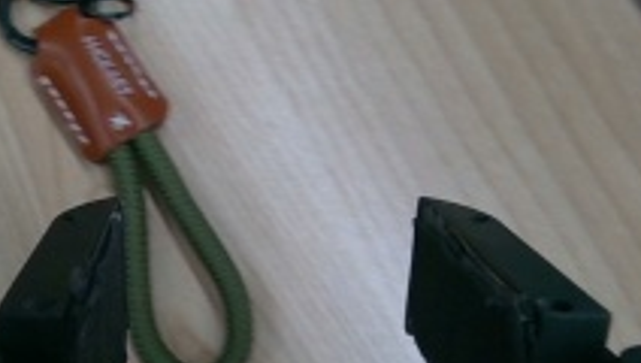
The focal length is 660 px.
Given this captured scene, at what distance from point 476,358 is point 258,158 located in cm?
10.3

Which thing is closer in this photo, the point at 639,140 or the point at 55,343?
the point at 55,343

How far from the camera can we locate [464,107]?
0.191m

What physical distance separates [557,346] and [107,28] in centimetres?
13.4

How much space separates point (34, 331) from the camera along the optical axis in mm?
66

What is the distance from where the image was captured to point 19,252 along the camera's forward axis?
0.160m

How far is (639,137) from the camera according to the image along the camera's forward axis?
19.9 cm

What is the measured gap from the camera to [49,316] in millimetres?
66

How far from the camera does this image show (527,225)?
0.188 metres

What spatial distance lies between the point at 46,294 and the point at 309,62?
0.415 feet

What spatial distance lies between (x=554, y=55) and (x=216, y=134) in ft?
0.322

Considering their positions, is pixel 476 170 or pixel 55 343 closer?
pixel 55 343

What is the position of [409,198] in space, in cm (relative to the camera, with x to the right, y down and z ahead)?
(2.3, 0.5, 18.3)

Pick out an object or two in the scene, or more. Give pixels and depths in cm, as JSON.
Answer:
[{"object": "keychain", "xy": [179, 258], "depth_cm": 16.8}]

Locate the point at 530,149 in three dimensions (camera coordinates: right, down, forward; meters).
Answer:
(0.056, -0.008, 0.192)

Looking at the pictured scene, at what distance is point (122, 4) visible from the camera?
17.7 centimetres

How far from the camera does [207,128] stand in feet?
0.575

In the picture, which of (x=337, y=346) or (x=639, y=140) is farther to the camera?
(x=639, y=140)
